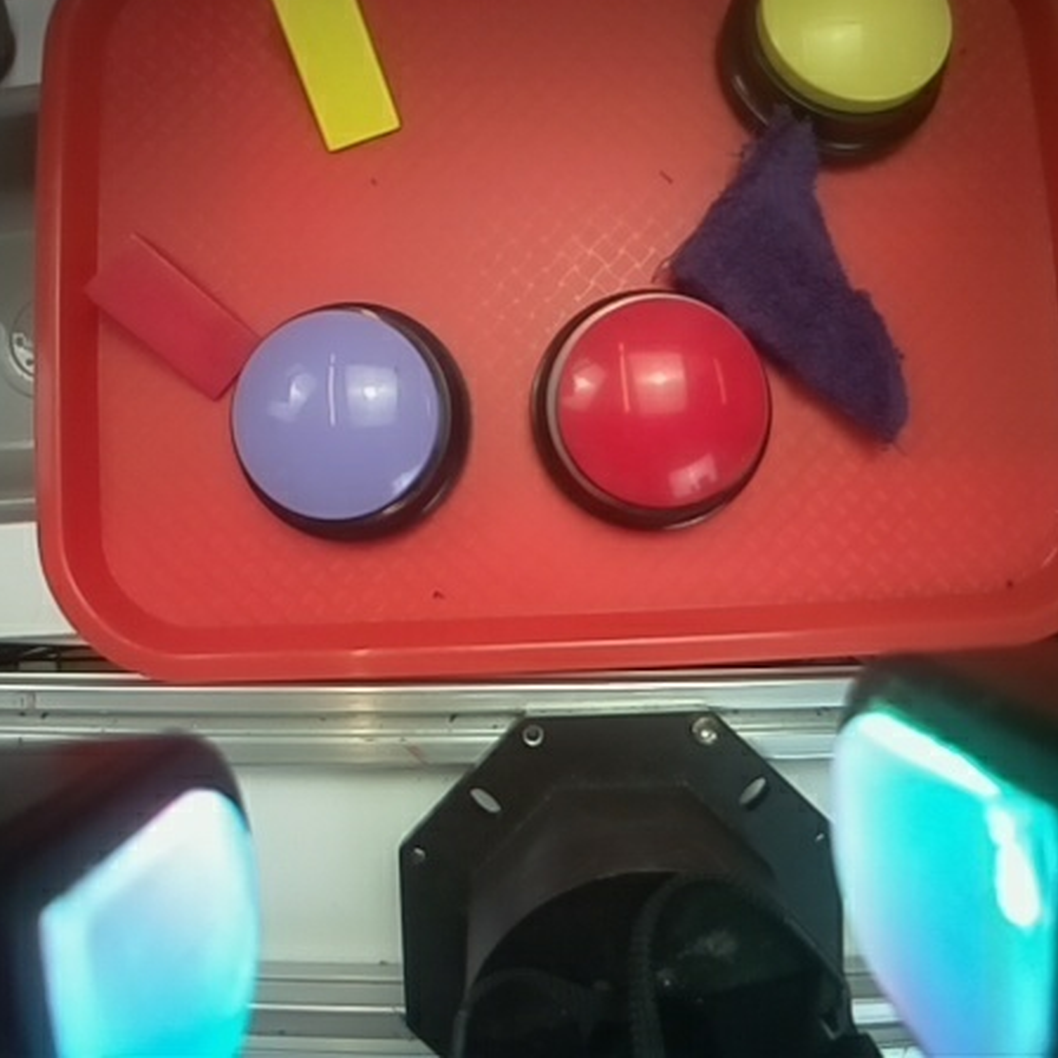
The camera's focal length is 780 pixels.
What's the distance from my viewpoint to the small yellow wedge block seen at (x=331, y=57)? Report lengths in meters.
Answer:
about 0.290 m
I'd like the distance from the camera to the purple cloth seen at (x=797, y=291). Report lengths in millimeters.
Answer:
about 280 mm
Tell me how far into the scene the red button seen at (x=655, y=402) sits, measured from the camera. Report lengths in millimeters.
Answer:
about 265 mm
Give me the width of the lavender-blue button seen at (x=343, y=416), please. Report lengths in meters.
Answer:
about 0.074 m
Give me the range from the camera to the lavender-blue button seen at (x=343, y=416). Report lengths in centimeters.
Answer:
about 26.1 cm
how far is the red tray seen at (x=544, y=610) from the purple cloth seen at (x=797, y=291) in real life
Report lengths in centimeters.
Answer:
about 14.9 cm
